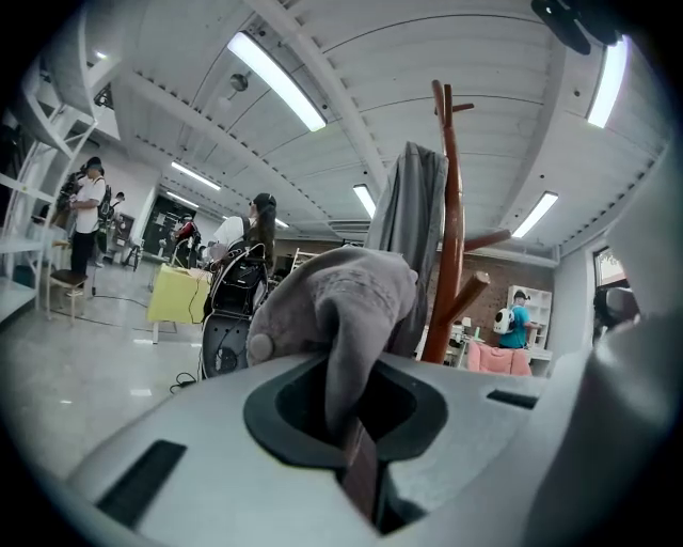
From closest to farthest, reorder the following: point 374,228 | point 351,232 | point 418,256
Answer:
1. point 418,256
2. point 374,228
3. point 351,232

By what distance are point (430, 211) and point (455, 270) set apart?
101 mm

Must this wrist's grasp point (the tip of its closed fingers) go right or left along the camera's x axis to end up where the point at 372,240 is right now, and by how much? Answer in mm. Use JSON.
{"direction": "right", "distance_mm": 44}

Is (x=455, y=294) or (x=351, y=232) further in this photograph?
(x=351, y=232)

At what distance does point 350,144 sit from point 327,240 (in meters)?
3.325

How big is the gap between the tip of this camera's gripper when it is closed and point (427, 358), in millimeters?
148

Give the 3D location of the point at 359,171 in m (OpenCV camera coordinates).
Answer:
(0.288, -1.572, 2.264)

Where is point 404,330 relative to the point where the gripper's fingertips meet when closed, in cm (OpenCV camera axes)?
(8.2, 2.9, 10.1)

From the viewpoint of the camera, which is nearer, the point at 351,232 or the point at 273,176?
the point at 273,176

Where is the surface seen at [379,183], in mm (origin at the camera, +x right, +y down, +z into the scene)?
(581, -1338, 2205)

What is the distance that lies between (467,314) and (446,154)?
385.6 cm

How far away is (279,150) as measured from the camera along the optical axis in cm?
207.1

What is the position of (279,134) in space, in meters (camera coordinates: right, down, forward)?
(-0.857, -1.928, 1.757)

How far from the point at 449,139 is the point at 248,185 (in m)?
4.193

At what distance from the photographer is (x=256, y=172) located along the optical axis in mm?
2645

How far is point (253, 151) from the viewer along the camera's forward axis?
83.48 inches

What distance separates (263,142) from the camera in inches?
76.01

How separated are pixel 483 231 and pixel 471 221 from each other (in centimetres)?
49.6

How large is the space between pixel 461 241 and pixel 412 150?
203 mm

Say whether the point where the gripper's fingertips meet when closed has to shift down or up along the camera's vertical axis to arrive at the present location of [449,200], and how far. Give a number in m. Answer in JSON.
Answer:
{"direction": "up", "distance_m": 0.168}

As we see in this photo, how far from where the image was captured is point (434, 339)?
18.9cm

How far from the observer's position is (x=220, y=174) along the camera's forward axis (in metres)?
2.827

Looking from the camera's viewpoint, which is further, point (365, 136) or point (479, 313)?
point (479, 313)

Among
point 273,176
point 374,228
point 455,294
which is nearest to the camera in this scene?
point 455,294

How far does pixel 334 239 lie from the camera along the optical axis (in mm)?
4875

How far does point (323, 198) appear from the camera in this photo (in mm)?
3272

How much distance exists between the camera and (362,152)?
1.704 metres
